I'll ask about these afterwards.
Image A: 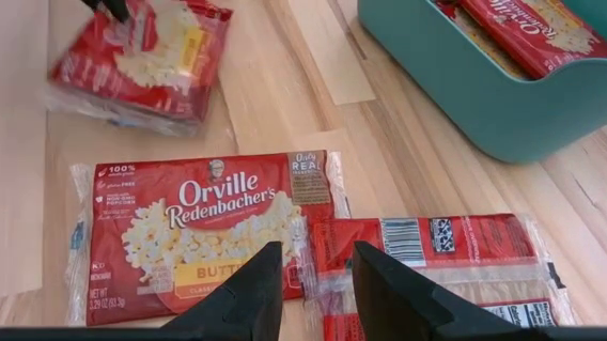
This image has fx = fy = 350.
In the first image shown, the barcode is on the right.
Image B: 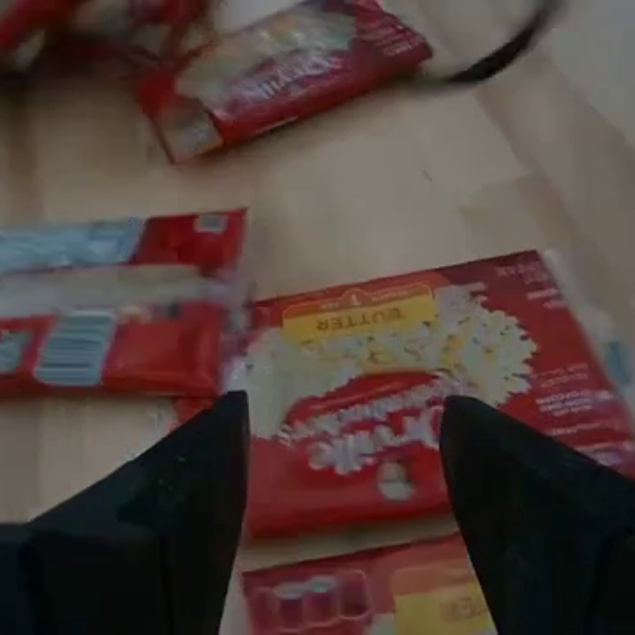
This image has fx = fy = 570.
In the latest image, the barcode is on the left.
